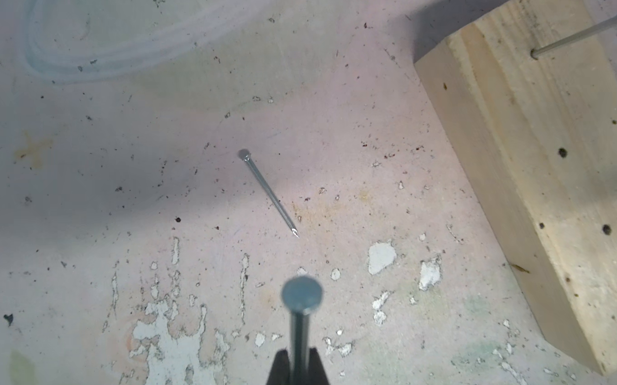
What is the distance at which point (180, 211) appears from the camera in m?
0.193

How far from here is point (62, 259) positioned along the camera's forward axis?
0.187 m

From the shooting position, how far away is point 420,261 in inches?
8.25

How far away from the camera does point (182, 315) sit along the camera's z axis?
0.196 metres

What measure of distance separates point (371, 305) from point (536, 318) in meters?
0.111

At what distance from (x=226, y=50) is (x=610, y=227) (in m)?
0.242

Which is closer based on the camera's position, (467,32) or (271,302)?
(467,32)

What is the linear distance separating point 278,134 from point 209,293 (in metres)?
0.105

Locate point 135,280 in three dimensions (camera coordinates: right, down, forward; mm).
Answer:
(-110, 52, 192)

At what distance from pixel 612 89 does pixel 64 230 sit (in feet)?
1.078

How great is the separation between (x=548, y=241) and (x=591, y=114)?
0.229 feet

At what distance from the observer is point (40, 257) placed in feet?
0.611

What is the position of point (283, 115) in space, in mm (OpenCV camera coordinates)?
(-17, -47, 196)

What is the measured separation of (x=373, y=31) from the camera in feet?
0.651

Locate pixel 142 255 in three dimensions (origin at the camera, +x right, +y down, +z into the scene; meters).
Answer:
(-0.106, 0.037, 0.192)

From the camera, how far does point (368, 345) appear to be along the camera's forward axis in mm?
209

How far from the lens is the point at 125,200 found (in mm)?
189

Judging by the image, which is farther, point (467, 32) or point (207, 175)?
point (207, 175)

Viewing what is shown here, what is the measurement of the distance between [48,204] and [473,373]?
11.67 inches

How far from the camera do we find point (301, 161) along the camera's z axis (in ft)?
0.651
